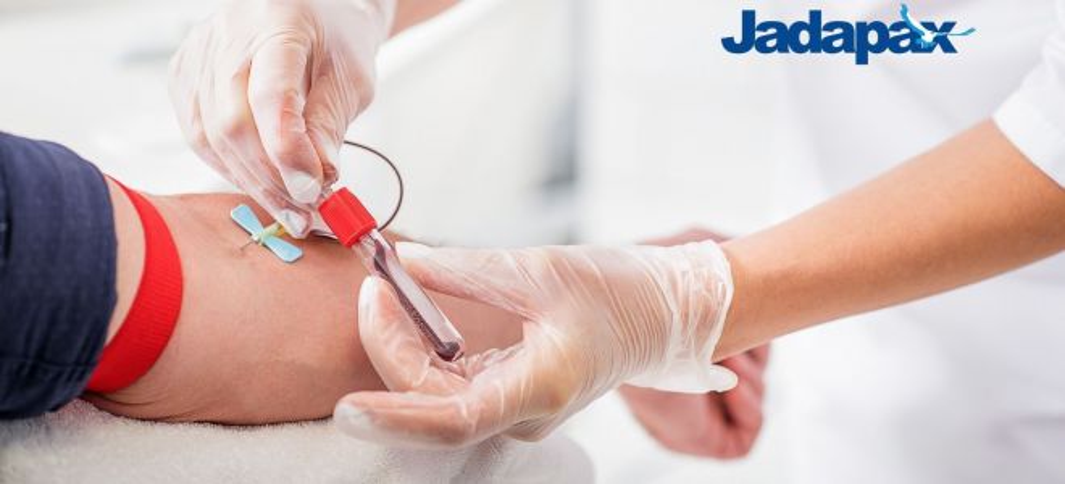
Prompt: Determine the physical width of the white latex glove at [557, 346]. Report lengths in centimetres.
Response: around 8.6 cm

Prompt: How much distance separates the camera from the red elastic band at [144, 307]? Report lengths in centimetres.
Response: around 67.7 cm

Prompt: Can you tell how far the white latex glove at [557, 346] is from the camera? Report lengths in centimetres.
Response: around 73.2 cm

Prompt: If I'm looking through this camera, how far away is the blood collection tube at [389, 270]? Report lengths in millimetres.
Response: around 736 mm

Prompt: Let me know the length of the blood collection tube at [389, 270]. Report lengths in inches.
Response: around 4.0 in

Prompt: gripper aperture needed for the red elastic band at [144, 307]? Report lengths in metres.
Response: around 0.021 m

